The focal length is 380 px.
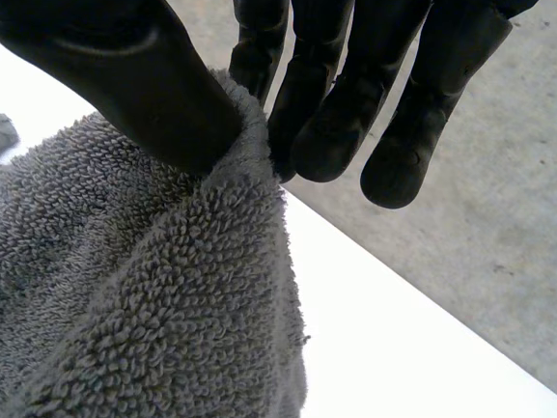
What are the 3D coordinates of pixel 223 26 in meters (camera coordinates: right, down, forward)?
(-0.103, -0.342, 0.710)

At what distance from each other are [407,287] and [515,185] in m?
0.219

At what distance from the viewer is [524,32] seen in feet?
1.665

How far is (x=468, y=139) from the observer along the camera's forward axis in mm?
564

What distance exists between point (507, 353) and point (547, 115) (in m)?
0.362

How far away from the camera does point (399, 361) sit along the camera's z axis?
496 millimetres

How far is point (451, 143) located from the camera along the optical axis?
57.7 centimetres

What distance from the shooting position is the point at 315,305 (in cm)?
50.5

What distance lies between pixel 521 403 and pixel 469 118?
399 mm

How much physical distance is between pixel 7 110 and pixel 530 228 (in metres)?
0.753

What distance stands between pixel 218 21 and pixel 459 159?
1.617ft

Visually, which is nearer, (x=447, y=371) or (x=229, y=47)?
(x=447, y=371)

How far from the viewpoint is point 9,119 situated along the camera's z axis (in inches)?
19.12

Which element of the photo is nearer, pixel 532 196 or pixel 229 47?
pixel 532 196

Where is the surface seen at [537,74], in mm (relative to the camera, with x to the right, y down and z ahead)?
(342, -178, 509)

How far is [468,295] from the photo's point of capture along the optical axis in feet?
1.996

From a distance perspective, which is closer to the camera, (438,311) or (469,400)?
(469,400)

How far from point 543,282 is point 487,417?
0.703 ft

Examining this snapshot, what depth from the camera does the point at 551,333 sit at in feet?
1.857

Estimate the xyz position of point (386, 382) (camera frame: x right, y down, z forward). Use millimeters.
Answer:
(132, 212, 464)

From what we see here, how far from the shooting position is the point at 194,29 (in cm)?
74.0
